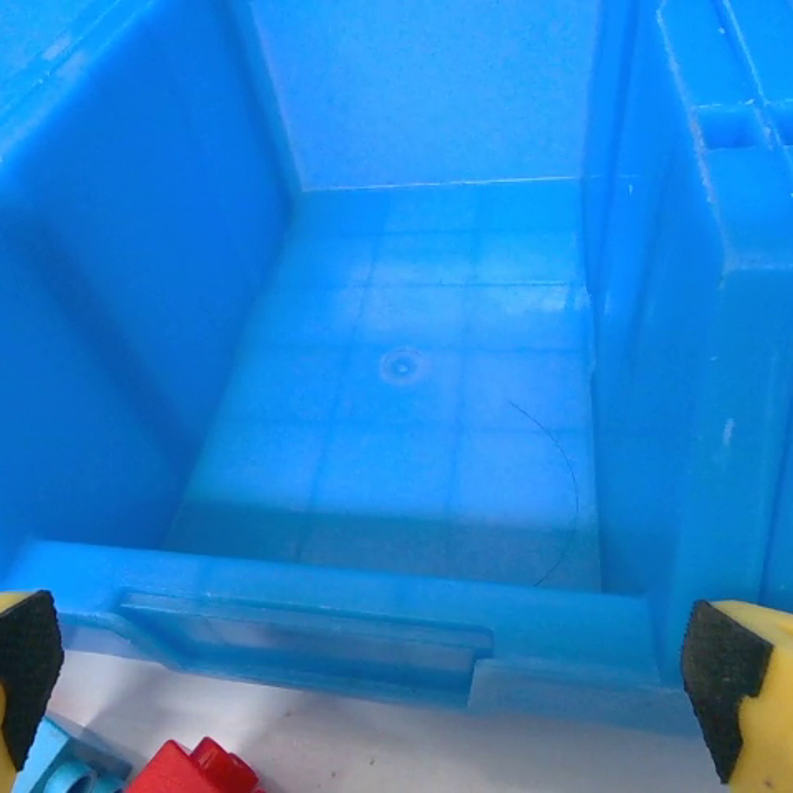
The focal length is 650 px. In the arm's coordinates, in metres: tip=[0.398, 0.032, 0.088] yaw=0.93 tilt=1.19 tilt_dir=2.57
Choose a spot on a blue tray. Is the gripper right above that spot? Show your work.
Blue tray: at (379, 347)
Where the gripper would land: (422, 753)
Gap right in the image ≈ -0.009 m
Gap up in the image ≈ 0.132 m
Image right, in the arm's axes = (cos(yaw), sin(yaw)) = (cos(0.93), sin(0.93)) = (0.598, 0.802)
Image up, in the arm's axes = (-sin(yaw), cos(yaw)) = (-0.802, 0.598)
Move = gap right * image right + gap up * image up = -0.009 * (0.598, 0.802) + 0.132 * (-0.802, 0.598) = (-0.111, 0.072) m
New position = tip + move = (0.398, 0.032) + (-0.111, 0.072) = (0.287, 0.104) m
Distance to move = sqrt((-0.111)^2 + 0.072^2) = 0.132 m
Lined up (within 0.02 m)? 0.132 >= 0.02, so no
